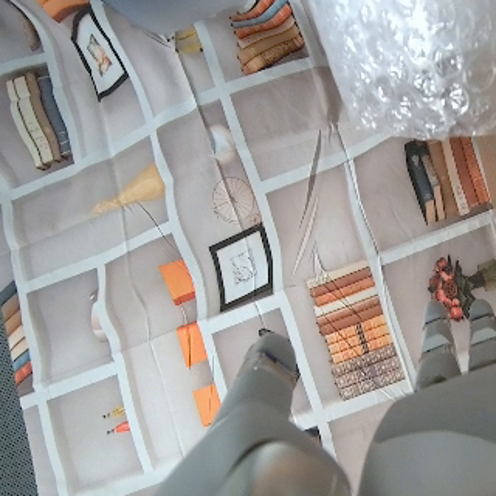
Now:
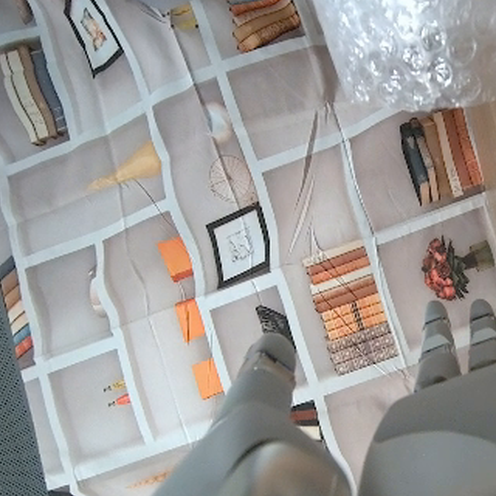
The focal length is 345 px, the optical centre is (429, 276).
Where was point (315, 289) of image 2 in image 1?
[319, 310]
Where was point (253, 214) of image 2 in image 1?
[256, 235]
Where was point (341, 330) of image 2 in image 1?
[346, 353]
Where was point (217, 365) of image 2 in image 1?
[219, 390]
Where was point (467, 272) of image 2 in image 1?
[474, 291]
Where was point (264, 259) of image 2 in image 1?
[267, 281]
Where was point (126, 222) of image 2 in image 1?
[128, 245]
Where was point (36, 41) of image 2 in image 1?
[43, 67]
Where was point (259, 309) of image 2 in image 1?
[262, 332]
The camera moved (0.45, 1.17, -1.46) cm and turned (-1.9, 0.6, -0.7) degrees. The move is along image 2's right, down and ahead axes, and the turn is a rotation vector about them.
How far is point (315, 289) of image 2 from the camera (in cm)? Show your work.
In image 1: (319, 310)
Lens distortion: small
With the camera's turn undone = (319, 310) rotated by (1.9, -0.6, 0.7) degrees = (315, 297)
Shift in y = 297 − 289 = 8 px, too small to triangulate
Depth by eye ≈ 56.8 cm
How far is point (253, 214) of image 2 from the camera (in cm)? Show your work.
In image 1: (256, 235)
Lens distortion: small, but non-square pixels can throw off triangulation
Depth by eye ≈ 57.6 cm
